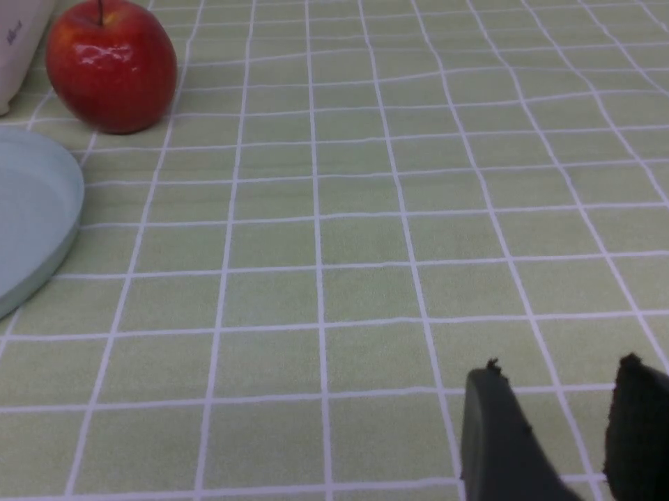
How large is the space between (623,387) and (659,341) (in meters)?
0.187

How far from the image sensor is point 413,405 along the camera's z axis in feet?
0.819

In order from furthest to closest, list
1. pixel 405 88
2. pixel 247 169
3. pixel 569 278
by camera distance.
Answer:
pixel 405 88 > pixel 247 169 > pixel 569 278

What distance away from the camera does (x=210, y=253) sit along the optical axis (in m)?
0.323

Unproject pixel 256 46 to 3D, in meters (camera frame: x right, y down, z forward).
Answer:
(-0.063, -0.163, 0.506)

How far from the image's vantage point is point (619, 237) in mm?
321

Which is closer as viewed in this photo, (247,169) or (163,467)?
(163,467)

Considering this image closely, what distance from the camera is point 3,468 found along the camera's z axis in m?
0.235

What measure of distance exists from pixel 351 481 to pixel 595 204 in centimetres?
20.5

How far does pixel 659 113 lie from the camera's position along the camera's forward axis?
409mm

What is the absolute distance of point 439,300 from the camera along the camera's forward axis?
0.293 m

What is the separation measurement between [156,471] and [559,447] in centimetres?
14.9

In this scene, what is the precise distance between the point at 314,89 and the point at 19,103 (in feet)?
0.691

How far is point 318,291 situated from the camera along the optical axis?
30.0 centimetres

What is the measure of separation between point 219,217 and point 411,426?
0.536 ft

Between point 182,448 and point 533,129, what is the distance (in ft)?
0.938

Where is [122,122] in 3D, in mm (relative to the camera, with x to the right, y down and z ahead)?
(-134, -81, 397)

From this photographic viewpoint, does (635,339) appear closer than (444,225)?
Yes

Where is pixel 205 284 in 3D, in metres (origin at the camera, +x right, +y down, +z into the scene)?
(-0.063, 0.017, 0.305)

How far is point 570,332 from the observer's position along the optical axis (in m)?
0.275

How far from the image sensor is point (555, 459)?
23.0cm

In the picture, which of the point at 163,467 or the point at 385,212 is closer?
the point at 163,467

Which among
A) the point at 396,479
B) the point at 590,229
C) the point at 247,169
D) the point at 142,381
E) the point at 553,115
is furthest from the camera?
the point at 553,115
